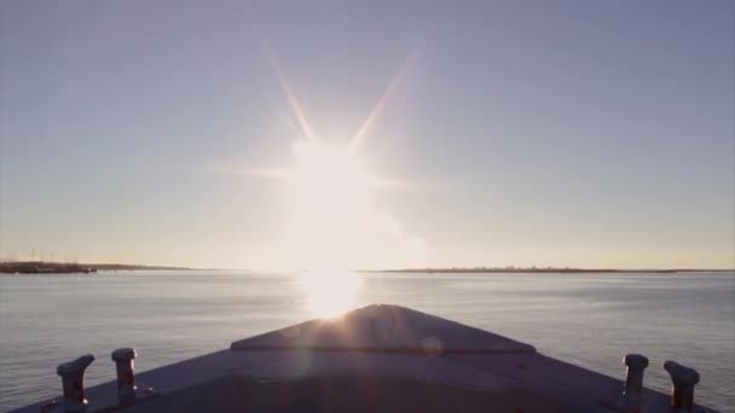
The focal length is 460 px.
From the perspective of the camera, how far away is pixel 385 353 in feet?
19.6

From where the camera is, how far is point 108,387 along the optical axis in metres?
5.86

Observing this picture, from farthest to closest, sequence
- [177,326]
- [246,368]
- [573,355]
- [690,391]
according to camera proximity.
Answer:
[177,326]
[573,355]
[246,368]
[690,391]

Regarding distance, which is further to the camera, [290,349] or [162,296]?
[162,296]

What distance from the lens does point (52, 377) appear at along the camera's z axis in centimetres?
1758

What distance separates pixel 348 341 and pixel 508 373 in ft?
6.90

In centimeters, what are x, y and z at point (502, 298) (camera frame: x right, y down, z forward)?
(2164, 1485, 7344)

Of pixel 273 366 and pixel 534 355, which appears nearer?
pixel 273 366

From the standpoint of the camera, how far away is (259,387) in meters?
4.96

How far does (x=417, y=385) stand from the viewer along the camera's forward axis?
4.79 meters

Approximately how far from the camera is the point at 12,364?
20422mm

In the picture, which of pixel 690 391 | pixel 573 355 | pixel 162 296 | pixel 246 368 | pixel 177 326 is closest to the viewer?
pixel 690 391

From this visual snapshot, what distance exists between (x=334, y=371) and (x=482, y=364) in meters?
2.02

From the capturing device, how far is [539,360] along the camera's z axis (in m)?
6.50

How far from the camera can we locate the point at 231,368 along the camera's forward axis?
596 centimetres

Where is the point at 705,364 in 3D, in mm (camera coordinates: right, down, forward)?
(15628, 7297, 21156)

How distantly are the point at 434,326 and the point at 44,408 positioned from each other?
4.79 m

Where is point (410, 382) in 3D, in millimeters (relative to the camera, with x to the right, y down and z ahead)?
(450, 1843, 4793)

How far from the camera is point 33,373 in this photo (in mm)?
18312

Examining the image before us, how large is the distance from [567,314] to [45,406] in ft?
158

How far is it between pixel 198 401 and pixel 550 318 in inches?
1660

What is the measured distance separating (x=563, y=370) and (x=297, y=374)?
370cm

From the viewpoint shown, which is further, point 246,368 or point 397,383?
point 246,368
